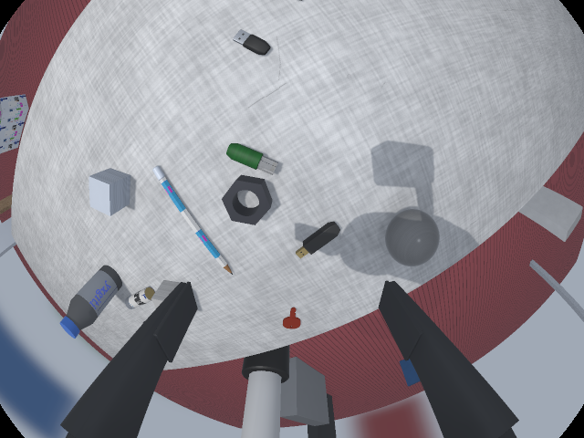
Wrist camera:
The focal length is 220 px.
Query: Next: depth of the key at (x=292, y=320) minus depth of the ball at (x=411, y=237).
A. 5.3cm
B. 10.7cm
Result: B.
Query: At what distance from the camera does the pencil at (x=190, y=218) appear?
A. 11.5cm
B. 20.5cm
Result: B.
Query: From the camera, how far is the plug at (x=318, y=239)?
A. 12.5cm
B. 20.8cm
C. 7.5cm
Result: B.
Query: From where this photo was taken, how far away is the point at (x=319, y=350)?
A. 85.9cm
B. 161.3cm
Result: B.
Query: What's the camera's distance to the cube at (x=109, y=191)?
A. 16.0cm
B. 8.4cm
C. 2.3cm
D. 4.4cm
Result: A.
